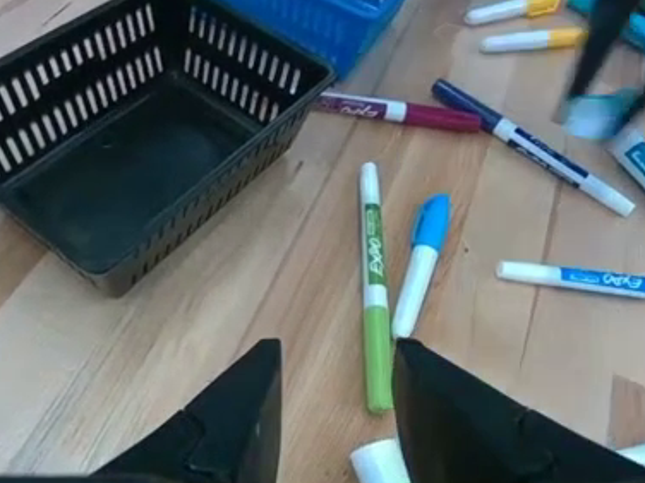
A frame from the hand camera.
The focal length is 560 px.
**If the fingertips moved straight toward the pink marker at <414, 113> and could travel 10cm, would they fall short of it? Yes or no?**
Yes.

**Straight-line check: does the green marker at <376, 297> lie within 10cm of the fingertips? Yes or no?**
No.

